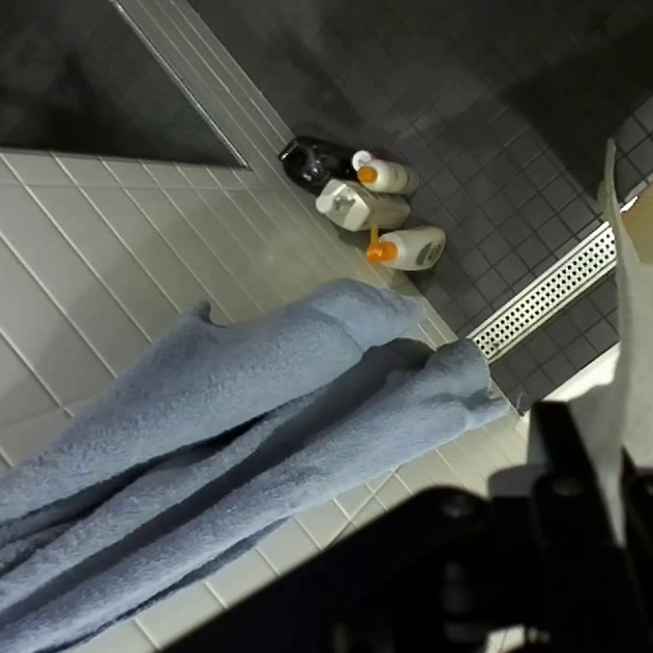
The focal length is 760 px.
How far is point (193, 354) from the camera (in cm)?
58.0
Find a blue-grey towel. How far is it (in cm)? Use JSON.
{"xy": [270, 410], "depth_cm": 57.8}
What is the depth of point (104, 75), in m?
1.664
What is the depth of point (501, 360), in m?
1.540
